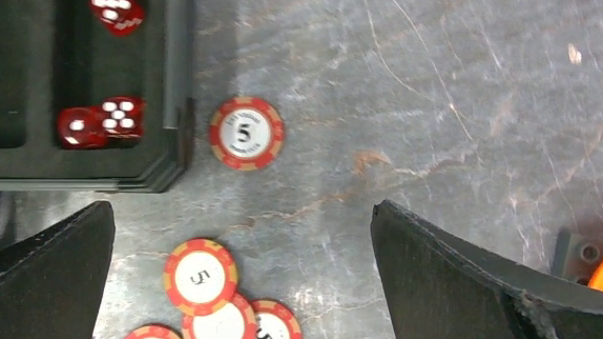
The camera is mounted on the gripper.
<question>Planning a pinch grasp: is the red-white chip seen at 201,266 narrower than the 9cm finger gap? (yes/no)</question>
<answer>Yes</answer>
